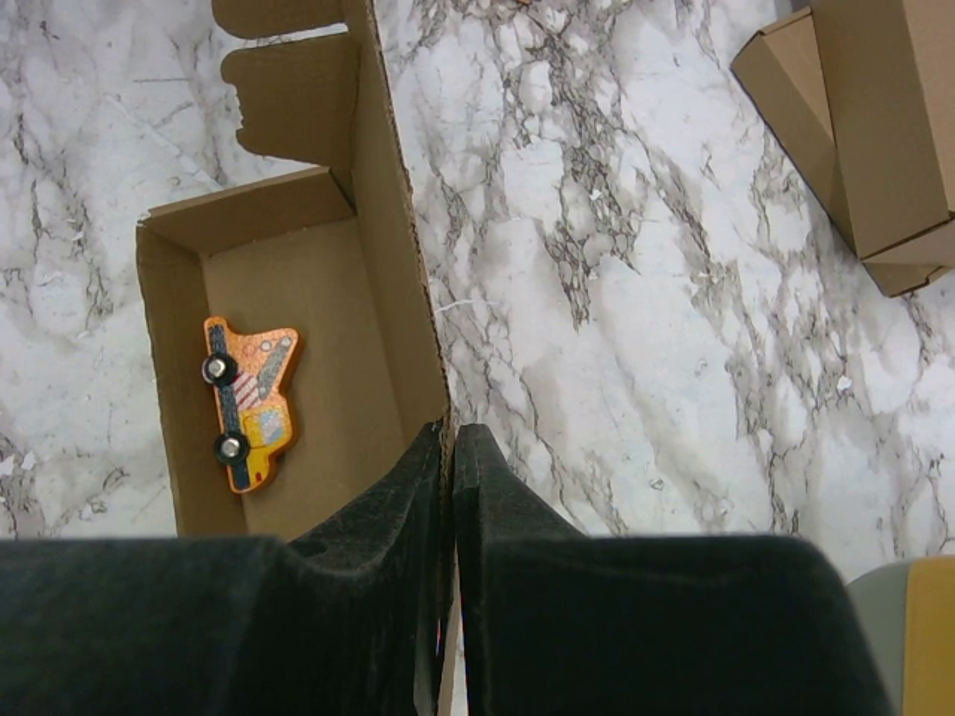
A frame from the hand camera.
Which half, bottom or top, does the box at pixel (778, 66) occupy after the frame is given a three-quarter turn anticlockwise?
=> bottom
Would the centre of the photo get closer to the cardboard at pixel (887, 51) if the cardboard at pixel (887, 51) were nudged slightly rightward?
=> no
